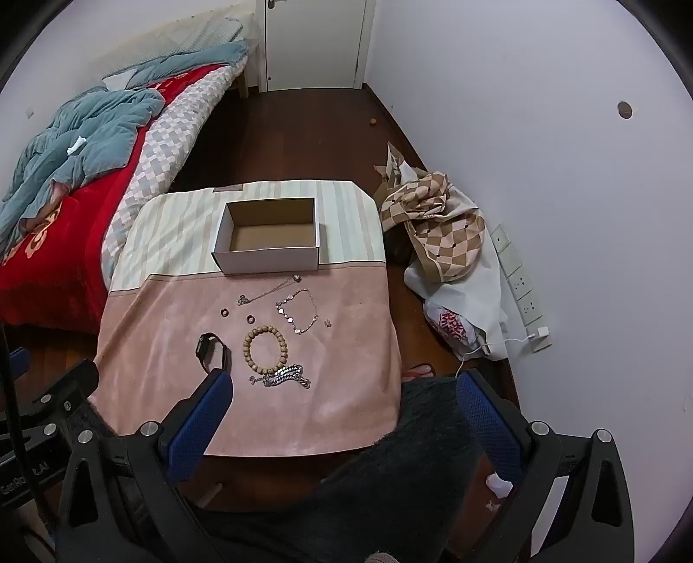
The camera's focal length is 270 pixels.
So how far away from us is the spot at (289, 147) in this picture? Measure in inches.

54.4 inches

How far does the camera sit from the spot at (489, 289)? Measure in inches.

31.2 inches

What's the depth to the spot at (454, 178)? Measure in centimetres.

103.6 centimetres

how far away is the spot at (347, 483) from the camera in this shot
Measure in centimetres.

28.6 centimetres

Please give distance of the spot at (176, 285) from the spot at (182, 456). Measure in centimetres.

46.7 centimetres

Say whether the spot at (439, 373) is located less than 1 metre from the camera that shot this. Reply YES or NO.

YES

